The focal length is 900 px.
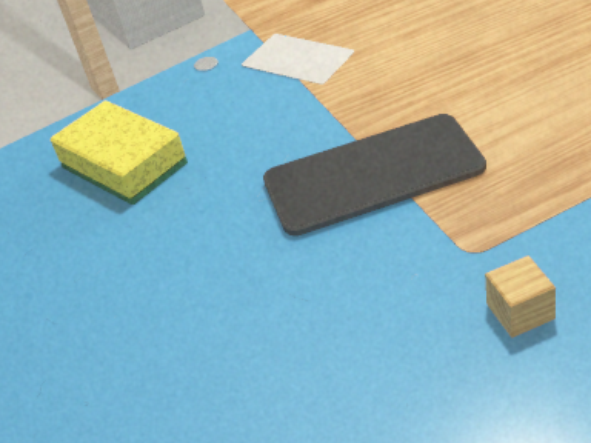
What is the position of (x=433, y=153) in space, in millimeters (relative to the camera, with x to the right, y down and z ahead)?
(99, -49, 643)

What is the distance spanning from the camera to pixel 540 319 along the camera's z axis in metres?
0.522

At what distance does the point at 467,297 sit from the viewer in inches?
21.75

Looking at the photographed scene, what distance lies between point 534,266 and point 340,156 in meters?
0.190

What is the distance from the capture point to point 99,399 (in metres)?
0.548

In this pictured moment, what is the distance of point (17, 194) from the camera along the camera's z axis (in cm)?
70.8

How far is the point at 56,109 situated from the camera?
2.149 meters

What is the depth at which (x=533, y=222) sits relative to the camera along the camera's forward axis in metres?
0.587

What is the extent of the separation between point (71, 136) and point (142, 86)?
11.2cm

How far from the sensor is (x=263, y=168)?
0.679 m

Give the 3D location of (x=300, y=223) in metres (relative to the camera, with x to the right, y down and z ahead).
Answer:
(0.004, 0.002, 0.614)

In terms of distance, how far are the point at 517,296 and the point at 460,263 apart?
71 mm

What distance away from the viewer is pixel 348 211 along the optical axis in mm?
615

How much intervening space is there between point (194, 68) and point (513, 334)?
404mm

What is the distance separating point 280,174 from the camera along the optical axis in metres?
0.656

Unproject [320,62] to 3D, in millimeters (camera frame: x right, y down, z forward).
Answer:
(22, -137, 769)
